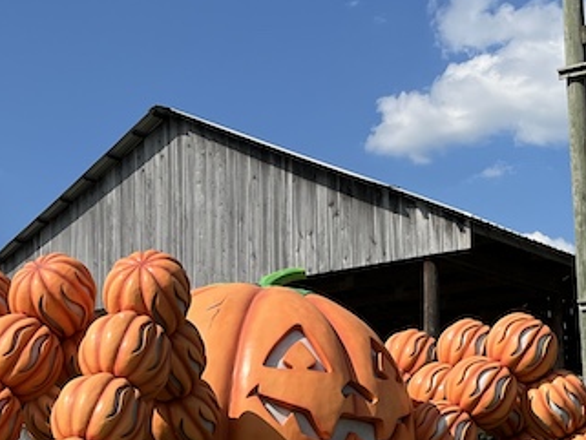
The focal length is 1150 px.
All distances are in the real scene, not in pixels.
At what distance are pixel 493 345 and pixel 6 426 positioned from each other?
355 cm

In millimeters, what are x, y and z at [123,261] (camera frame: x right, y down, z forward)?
(-907, 227, 6174)

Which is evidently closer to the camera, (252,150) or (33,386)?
(33,386)

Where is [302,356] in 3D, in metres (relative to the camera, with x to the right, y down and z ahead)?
(0.05, 0.80, 6.65)

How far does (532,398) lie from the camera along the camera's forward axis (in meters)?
7.85

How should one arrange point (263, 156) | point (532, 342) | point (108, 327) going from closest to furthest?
point (108, 327) → point (532, 342) → point (263, 156)

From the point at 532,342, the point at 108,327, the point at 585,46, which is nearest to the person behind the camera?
the point at 108,327

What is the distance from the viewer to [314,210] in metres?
17.8

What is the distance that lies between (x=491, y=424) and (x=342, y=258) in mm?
9687

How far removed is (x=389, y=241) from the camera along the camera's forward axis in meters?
16.8

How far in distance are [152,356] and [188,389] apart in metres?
0.46

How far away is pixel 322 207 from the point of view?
17.7 meters

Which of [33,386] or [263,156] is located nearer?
[33,386]

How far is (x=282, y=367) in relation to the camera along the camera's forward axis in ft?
21.7

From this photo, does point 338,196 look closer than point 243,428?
No

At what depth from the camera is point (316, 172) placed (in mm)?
17820

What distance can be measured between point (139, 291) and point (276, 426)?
1.20 metres

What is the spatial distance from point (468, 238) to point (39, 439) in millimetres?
9291

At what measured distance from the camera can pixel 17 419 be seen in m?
6.05

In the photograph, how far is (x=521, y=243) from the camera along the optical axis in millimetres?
16279

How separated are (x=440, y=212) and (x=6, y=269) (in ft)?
31.7

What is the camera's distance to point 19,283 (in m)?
6.36

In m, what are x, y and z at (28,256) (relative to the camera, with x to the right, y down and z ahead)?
(-4.95, 0.69, 21.66)
